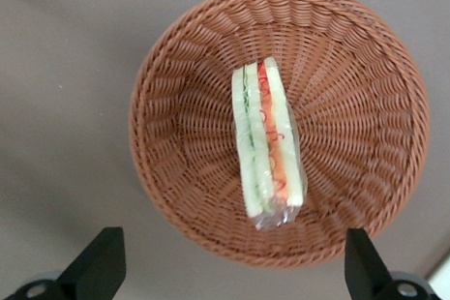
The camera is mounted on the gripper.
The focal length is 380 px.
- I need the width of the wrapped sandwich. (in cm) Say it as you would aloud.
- Five centimetres.
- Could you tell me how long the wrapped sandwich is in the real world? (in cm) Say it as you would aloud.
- Sixteen centimetres.
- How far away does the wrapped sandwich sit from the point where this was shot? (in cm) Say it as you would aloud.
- Thirty-one centimetres.
